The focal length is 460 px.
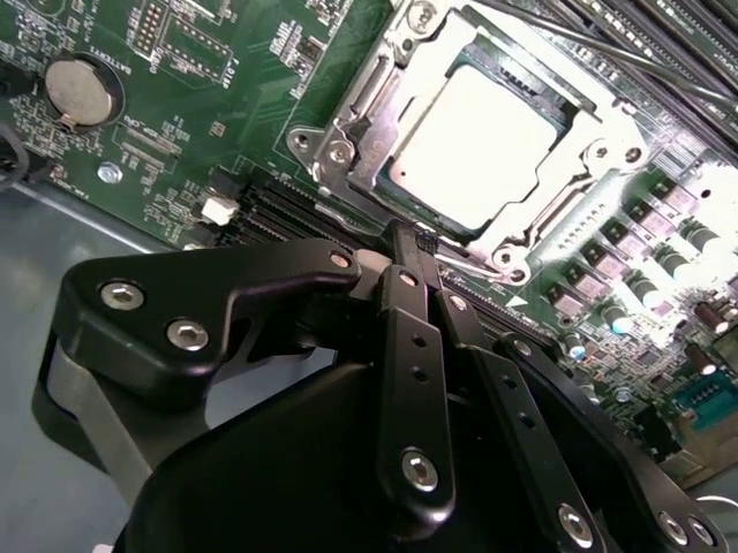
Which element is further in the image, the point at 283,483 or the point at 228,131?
the point at 228,131

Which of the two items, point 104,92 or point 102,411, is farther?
point 104,92

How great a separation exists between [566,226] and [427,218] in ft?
0.168

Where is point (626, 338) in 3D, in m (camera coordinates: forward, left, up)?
(0.192, -0.110, -0.027)

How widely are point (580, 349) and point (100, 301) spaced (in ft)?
0.575

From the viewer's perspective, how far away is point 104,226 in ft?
0.551

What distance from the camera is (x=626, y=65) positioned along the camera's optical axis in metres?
0.136

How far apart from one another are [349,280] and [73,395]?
2.35 inches

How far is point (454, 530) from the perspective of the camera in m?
0.065

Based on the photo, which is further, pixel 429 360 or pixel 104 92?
pixel 104 92

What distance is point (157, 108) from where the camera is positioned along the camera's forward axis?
0.492ft

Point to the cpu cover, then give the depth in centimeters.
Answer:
[369,104], 14.1 centimeters

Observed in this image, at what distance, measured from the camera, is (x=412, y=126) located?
14.3cm

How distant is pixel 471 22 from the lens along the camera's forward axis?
12.7 centimetres

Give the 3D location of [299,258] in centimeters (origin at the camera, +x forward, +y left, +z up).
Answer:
(10.5, 1.6, 0.4)

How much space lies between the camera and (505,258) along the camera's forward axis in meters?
0.169

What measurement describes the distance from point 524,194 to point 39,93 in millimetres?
164

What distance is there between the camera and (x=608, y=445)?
0.304 ft
